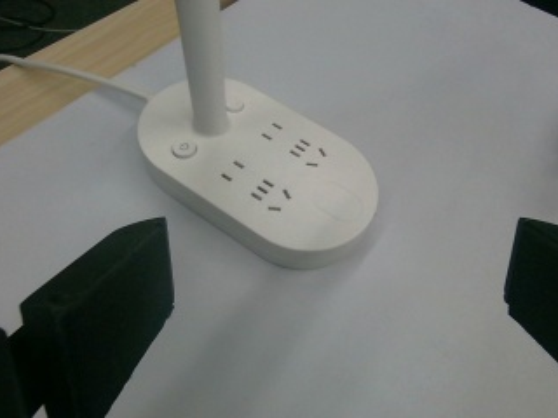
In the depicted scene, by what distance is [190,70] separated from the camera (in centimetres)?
22.2

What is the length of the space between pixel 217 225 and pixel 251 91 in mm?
108

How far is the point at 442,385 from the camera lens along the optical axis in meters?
0.219

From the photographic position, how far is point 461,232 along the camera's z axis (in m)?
0.274

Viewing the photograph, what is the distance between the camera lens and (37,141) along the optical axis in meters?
0.290

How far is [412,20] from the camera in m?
0.408

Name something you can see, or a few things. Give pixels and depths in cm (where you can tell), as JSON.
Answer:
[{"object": "round button", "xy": [185, 150], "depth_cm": 25.4}, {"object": "white cord", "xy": [86, 77]}, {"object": "lamp", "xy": [260, 178], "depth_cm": 25.0}]

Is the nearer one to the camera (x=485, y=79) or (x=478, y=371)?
(x=478, y=371)

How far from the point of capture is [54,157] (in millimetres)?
284

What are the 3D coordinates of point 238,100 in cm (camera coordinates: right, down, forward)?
(-3.0, -8.1, 28.1)

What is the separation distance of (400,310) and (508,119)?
22.6 centimetres

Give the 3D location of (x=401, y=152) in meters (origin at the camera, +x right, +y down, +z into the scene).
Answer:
(0.103, -0.047, 0.310)

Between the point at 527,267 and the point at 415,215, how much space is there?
0.203 m

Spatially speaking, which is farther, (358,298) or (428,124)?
(428,124)

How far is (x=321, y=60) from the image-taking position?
1.185 feet

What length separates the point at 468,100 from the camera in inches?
13.72

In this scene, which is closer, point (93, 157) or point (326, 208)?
point (326, 208)

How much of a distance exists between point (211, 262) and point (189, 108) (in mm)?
112
